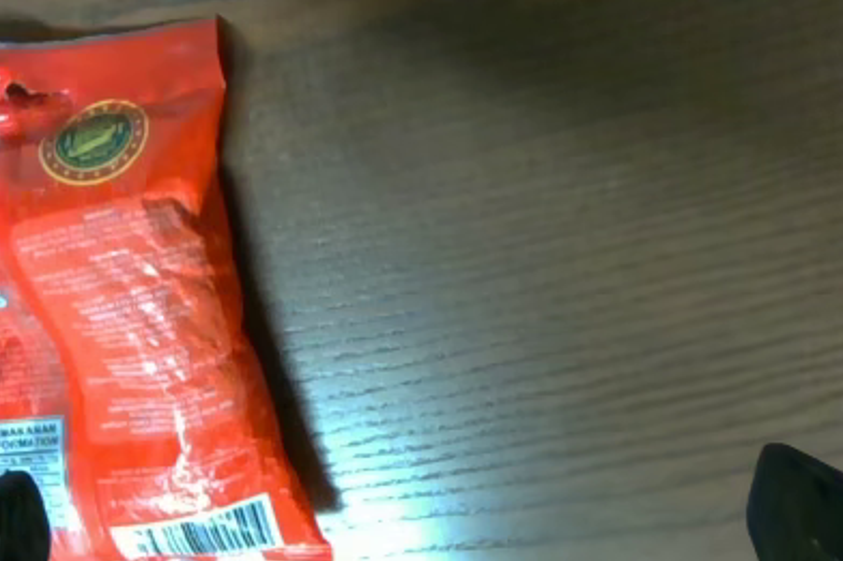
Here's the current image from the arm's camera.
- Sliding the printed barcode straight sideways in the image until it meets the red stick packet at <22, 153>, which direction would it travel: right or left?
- Left.
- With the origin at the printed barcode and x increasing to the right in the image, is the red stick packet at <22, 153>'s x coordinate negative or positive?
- Negative.
